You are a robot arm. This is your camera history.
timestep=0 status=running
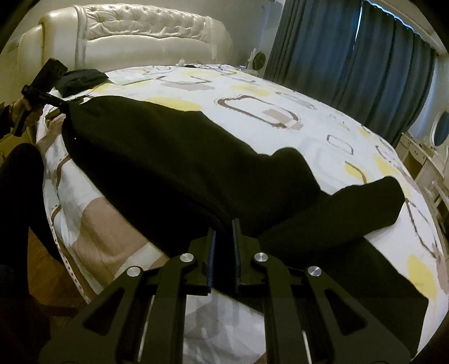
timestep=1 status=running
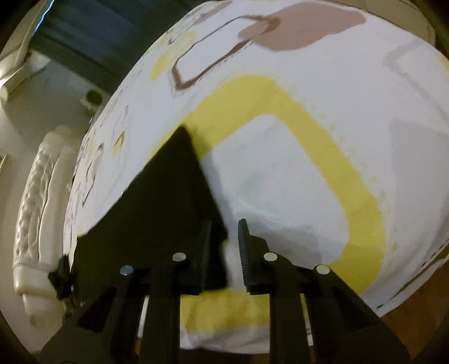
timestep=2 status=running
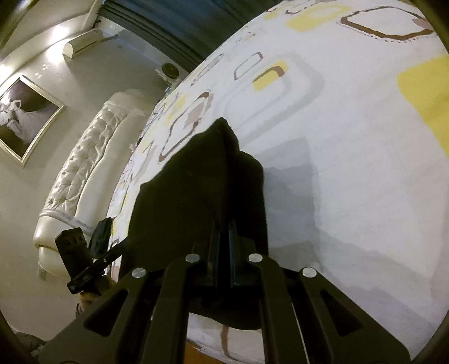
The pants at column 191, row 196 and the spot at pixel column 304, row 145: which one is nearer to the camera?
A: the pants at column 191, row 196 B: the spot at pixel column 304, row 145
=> B
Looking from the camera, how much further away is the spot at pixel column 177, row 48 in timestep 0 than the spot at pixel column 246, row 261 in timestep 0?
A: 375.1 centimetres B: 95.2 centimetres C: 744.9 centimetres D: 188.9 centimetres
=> B
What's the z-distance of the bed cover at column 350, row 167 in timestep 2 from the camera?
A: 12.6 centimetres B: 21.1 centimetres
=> A
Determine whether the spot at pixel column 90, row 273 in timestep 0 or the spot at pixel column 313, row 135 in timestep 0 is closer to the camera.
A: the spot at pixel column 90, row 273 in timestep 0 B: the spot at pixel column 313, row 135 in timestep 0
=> A
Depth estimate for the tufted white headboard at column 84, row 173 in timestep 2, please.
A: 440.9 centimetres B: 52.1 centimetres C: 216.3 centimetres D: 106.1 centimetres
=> D
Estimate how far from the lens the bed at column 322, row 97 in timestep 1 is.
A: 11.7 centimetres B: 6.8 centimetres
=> A
